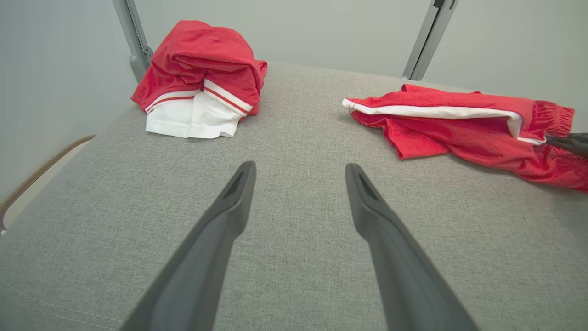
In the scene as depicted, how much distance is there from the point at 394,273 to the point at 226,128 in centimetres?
26.1

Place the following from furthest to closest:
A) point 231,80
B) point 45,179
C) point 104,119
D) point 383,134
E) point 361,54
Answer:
point 361,54, point 104,119, point 45,179, point 383,134, point 231,80

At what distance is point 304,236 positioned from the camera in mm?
208

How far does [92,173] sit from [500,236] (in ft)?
1.439

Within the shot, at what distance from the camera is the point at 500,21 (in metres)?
0.651

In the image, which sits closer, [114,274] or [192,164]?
[114,274]

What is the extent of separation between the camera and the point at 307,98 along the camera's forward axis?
0.363 metres

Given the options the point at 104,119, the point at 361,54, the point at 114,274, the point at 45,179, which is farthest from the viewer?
the point at 361,54

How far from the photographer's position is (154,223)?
0.207 metres

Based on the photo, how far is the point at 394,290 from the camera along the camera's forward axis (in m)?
0.061

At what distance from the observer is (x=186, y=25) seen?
270 millimetres

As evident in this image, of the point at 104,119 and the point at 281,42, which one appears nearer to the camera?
the point at 104,119

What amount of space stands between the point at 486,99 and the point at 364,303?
263mm

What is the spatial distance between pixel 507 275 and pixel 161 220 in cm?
32.5

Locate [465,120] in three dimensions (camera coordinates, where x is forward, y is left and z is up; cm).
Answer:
(26.3, -20.7, 4.6)

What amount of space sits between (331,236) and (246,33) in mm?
788

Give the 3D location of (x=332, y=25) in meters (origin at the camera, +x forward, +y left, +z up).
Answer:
(0.734, -0.132, 0.442)

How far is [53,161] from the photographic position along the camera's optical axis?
0.508m

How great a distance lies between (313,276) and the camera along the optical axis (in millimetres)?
189

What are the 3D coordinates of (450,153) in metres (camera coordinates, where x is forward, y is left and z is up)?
(0.286, -0.204, 0.007)

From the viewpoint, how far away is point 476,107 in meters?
0.250

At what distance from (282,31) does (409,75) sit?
48.1 cm

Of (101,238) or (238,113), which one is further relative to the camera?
(238,113)
